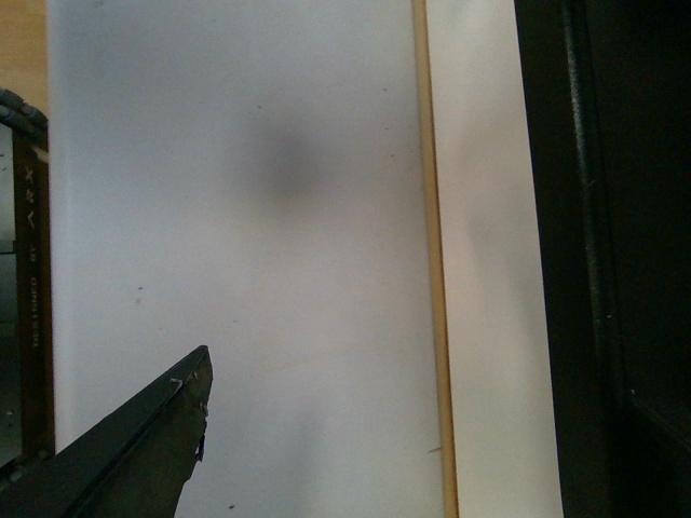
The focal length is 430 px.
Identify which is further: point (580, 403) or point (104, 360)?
point (104, 360)

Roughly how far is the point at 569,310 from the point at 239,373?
6.68 inches

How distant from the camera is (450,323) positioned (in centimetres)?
23.5

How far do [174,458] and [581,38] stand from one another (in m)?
0.114

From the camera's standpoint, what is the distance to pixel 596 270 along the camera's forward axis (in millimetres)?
79

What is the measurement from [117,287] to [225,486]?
0.109 metres

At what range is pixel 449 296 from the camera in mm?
235

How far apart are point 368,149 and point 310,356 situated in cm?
12.2

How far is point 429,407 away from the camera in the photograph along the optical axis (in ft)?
0.814

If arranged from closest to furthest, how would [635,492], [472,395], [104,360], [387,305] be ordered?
[635,492], [104,360], [472,395], [387,305]

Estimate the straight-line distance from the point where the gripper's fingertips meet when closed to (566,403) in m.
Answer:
0.040

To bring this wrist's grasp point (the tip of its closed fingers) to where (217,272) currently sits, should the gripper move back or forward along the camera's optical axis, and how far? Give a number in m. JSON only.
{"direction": "forward", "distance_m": 0.115}

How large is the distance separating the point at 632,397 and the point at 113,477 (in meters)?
0.090

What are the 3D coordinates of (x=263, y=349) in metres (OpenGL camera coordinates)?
(-0.042, -0.044, -0.220)

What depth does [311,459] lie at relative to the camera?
224 millimetres

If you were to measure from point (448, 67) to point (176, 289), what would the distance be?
0.184 m

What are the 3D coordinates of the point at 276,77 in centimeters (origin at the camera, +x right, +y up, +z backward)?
(-3.8, 10.3, -23.4)

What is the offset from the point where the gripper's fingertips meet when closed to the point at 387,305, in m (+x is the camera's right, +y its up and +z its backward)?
(0.015, -0.001, -0.144)

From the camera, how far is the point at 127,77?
8.26 inches

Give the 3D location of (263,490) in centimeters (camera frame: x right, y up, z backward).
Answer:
(-4.1, -11.4, -21.4)

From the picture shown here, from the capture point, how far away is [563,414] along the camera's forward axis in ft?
0.293

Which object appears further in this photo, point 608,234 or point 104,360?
point 104,360

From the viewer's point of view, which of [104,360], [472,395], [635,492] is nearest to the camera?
[635,492]

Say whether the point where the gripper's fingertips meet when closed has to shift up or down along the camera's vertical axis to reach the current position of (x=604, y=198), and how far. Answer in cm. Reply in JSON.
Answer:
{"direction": "up", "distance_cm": 3.5}

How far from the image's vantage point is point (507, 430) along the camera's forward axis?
190 millimetres

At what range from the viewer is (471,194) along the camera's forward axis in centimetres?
21.4

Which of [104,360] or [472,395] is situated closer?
[104,360]
